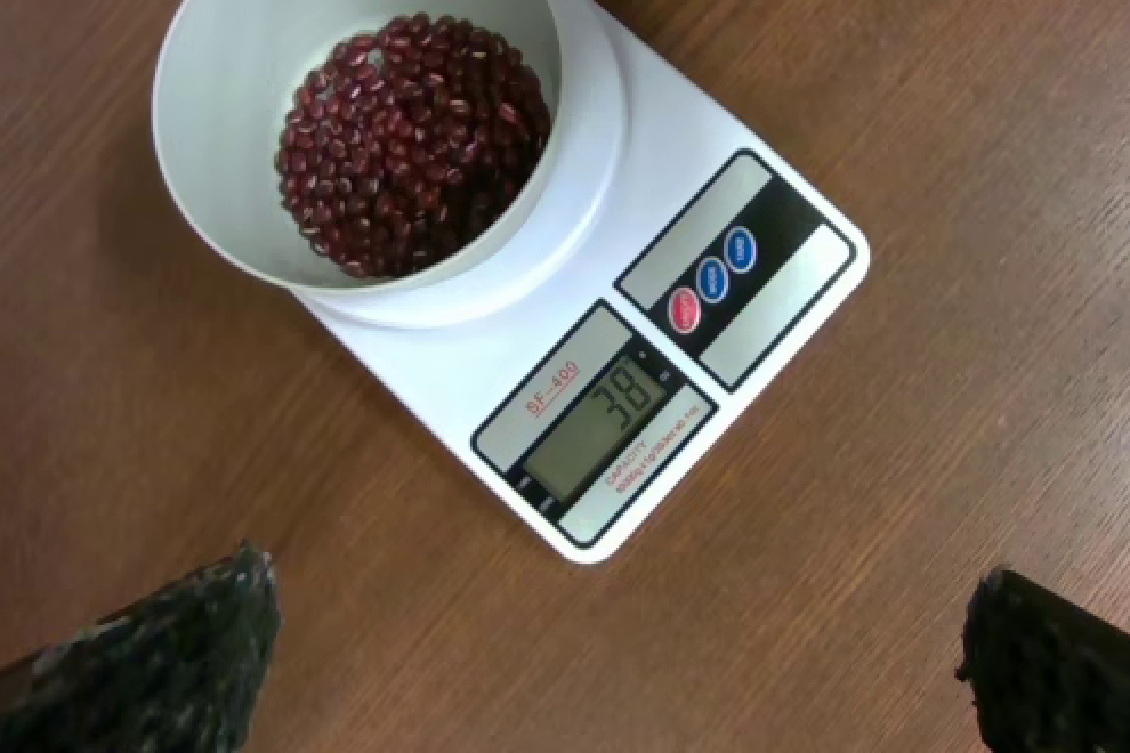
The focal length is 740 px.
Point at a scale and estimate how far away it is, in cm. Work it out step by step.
Position in the image: (578, 361)
Endpoints: (423, 422), (709, 99)
Apparent span = √((709 - 423)² + (422 - 99)²) = 431 px
True span ≈ 15.1 cm
Depth = focal length × true span / apparent span = 740 × 15.1 / 431 = 25.9 cm
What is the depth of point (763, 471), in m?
0.266
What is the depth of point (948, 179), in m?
0.276
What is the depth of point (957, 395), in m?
0.264
